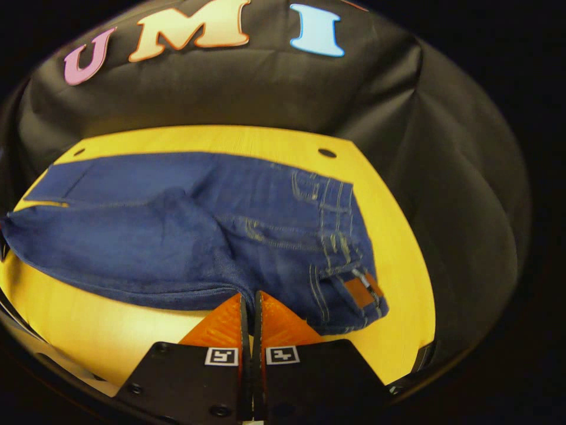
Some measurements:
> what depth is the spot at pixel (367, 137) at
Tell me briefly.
Approximately 61.9 cm.
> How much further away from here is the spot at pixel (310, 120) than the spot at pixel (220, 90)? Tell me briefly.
By about 12.3 cm.
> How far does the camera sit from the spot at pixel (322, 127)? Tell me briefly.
57.9 cm from the camera.
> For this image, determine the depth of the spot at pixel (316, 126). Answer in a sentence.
It's 57.7 cm away.
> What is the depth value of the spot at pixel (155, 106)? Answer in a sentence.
The camera is 41.3 cm from the spot at pixel (155, 106).
